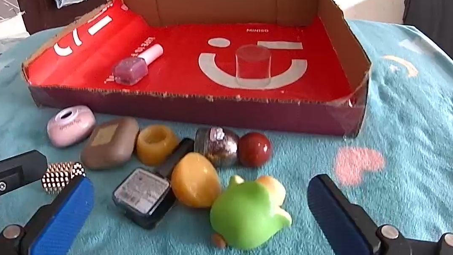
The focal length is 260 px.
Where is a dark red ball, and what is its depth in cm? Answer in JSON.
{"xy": [253, 149], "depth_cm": 18.3}
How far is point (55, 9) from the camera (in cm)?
100.4
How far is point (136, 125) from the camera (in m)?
0.215
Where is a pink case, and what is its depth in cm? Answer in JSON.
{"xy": [70, 125], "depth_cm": 22.0}
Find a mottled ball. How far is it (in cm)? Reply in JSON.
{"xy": [217, 145], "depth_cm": 18.5}
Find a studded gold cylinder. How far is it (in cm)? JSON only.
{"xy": [61, 176], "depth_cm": 17.4}
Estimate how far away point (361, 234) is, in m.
0.062
